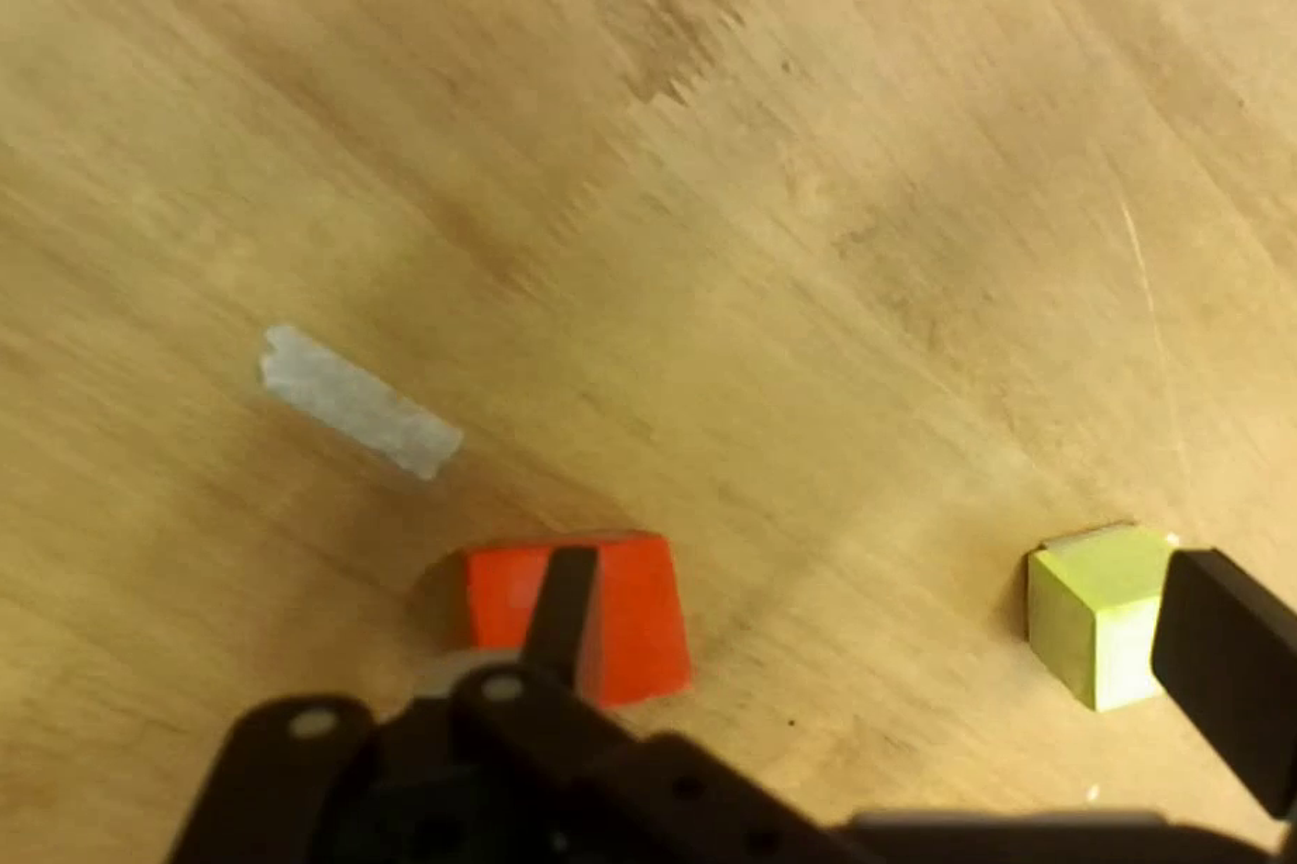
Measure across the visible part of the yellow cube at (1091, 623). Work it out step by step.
True size ≈ 4.6 cm
Edge pixels: (1081, 702), (1105, 526)
Apparent size = √((1105 - 1081)² + (702 - 526)²) = 178 px
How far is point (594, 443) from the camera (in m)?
0.22
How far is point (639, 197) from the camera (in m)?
0.21
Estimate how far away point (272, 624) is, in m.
0.22
